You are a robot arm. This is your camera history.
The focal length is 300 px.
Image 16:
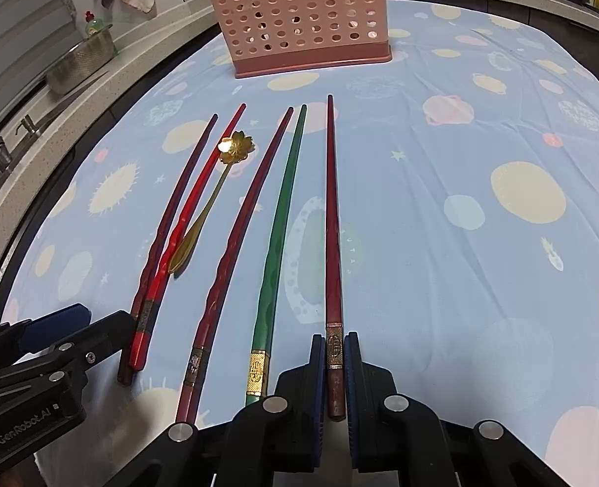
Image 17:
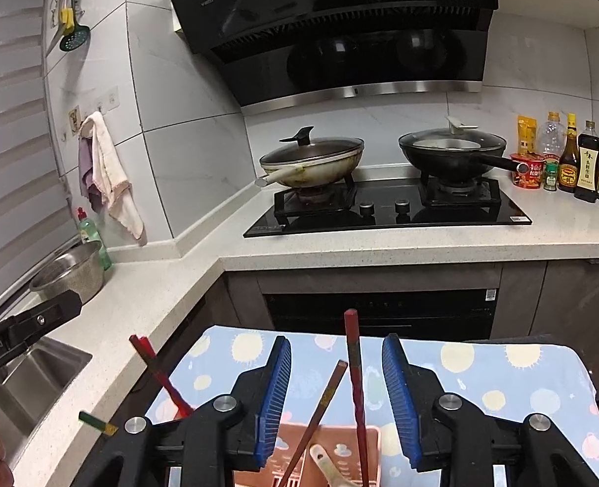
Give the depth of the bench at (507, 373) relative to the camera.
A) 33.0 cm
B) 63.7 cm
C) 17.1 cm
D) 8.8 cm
A
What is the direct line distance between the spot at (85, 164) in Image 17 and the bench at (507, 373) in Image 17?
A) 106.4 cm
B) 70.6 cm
A
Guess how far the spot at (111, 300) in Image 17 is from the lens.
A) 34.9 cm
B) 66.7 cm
B
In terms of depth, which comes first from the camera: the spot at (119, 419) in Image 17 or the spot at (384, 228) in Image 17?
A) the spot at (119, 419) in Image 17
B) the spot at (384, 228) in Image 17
A
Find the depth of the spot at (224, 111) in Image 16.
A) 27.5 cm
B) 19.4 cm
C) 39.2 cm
A
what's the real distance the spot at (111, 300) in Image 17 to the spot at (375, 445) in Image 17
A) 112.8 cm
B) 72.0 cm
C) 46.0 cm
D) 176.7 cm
B
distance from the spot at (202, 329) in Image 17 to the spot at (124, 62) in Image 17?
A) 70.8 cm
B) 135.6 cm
A
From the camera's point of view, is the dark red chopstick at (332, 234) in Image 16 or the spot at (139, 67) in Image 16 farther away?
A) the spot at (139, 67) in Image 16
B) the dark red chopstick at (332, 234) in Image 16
A
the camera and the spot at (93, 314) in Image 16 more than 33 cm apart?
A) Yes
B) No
B
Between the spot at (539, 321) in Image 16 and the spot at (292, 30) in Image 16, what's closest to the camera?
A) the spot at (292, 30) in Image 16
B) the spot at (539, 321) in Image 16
B
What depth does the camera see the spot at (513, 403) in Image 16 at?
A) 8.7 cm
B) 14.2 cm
A
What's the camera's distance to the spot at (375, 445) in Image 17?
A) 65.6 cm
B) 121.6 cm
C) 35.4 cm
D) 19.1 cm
D
